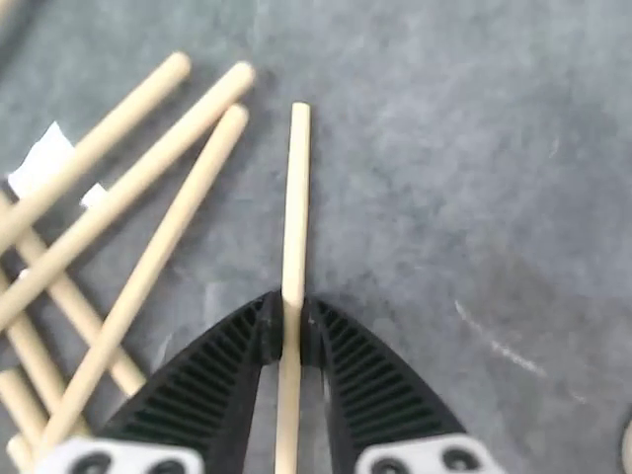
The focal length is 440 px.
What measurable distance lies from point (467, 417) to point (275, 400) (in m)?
0.057

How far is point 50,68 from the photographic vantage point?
11.1 cm

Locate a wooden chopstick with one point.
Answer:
(295,197)

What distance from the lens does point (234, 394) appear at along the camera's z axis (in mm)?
90

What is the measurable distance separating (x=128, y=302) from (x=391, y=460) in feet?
0.253

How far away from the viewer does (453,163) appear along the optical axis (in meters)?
0.122

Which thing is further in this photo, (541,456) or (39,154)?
(541,456)

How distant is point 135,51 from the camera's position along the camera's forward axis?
11.2 cm

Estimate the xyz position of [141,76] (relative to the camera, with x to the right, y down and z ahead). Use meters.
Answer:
(-0.046, -0.041, 0.113)

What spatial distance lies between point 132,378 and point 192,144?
64 millimetres

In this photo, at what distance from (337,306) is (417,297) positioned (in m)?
0.023

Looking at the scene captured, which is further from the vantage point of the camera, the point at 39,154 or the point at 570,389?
the point at 570,389

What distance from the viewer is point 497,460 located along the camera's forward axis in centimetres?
13.4

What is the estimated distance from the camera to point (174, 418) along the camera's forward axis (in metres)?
0.083

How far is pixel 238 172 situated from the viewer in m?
0.118

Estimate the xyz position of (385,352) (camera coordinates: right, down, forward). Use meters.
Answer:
(0.013, 0.026, 0.101)

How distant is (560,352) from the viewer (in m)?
0.131
